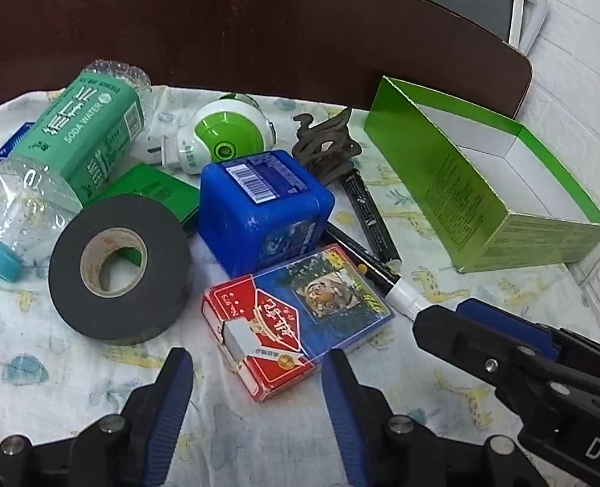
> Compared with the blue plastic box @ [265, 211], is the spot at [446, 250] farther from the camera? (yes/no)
Yes.
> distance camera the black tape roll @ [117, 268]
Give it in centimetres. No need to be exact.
It's roughly 18 cm from the lens.
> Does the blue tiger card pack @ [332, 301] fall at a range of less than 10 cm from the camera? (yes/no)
No.
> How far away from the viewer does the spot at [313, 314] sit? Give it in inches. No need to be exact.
Estimated at 7 in.
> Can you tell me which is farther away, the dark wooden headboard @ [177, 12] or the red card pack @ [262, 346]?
The dark wooden headboard, by depth.
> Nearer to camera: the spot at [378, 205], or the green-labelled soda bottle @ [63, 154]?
The green-labelled soda bottle @ [63, 154], it seems.
